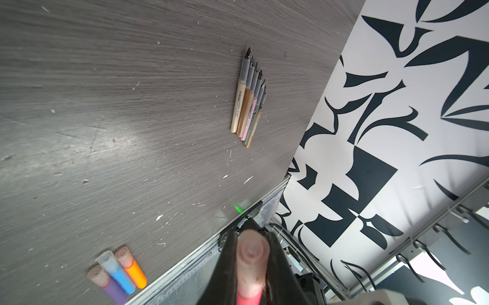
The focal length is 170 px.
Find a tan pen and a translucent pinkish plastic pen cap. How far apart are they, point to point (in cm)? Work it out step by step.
Tan pen: pixel (245, 65), depth ≈ 23.1 cm
Translucent pinkish plastic pen cap: pixel (99, 276), depth ≈ 22.9 cm
Offset in the image plane ≈ 33.1 cm
Depth offset = 23.1 − 22.9 = 0.2 cm
Distance = √(offset in the image plane² + depth offset²) = √(33.1² + 0.2²) = 33.1 cm
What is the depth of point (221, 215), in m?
0.45
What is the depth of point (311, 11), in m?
0.29
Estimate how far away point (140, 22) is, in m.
0.14
